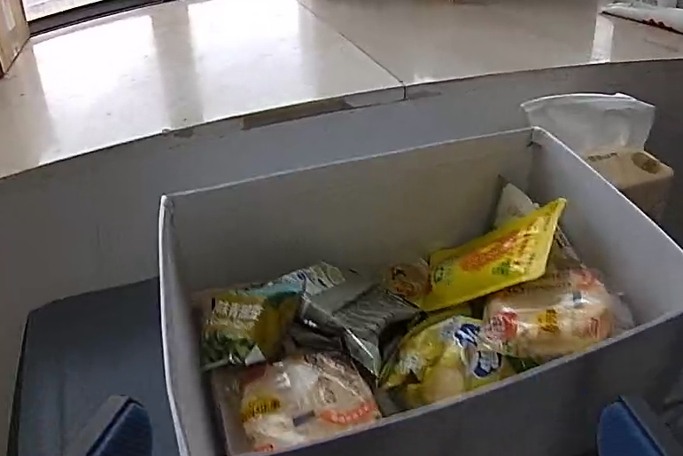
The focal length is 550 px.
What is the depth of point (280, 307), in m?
0.313
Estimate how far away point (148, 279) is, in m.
0.458
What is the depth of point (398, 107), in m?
0.463
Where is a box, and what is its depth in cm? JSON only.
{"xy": [367, 215], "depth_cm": 39.8}
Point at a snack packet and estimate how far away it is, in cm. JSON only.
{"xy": [440, 363], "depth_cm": 30.1}
